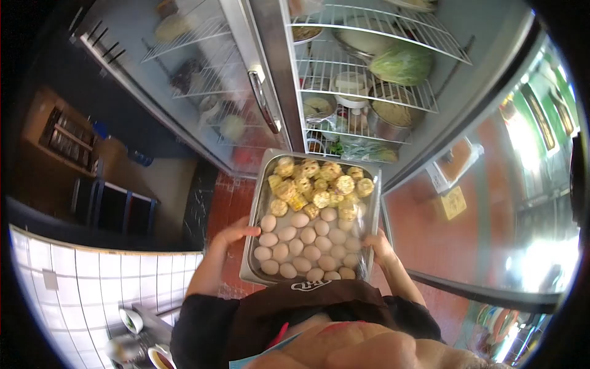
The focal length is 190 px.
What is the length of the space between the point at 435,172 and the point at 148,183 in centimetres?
296.5

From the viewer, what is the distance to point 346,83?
113.5 centimetres

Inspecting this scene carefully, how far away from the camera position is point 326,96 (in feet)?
2.65

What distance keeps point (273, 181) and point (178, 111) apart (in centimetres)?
64.6

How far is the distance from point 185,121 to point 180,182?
1080 mm

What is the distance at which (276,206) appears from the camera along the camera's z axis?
0.48 m

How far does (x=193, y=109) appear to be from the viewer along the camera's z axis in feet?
2.64

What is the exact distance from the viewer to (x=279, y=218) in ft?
1.66

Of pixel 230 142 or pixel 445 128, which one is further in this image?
pixel 230 142

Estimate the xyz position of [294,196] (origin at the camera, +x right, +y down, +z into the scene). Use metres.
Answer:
(-0.005, 0.044, 0.482)

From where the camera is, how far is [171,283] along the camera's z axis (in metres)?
0.93

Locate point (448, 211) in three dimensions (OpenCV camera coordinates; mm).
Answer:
(1162, 245, 1076)

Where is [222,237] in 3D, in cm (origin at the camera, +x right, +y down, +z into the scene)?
(-18.4, 14.5, 43.6)

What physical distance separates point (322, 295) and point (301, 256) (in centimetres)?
20.0

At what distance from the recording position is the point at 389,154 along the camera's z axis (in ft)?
3.06

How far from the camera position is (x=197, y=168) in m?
1.62

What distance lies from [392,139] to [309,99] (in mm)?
427

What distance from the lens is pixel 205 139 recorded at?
101.4 centimetres

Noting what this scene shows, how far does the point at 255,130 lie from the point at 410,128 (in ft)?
2.88
